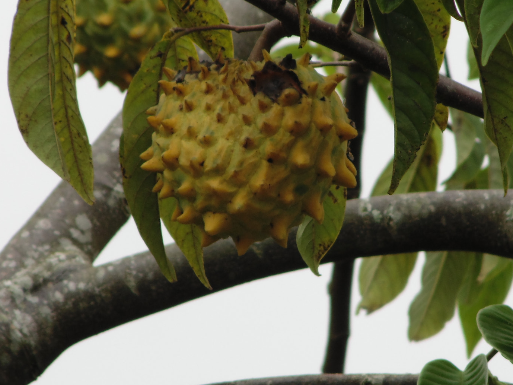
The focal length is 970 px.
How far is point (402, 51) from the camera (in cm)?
39.5
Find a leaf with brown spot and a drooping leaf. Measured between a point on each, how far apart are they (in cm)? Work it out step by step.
Leaf with brown spot: pixel (322, 232), depth ~ 47.8 cm
Drooping leaf: pixel (143, 142), depth ~ 47.1 cm
Offset in the image plane ~ 9.8 cm
Depth offset = 47.8 - 47.1 = 0.7 cm
Straight-line distance = sqrt(offset in the image plane**2 + depth offset**2) = sqrt(9.8**2 + 0.7**2) = 9.8 cm
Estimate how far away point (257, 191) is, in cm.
42.1
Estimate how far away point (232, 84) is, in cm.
43.6
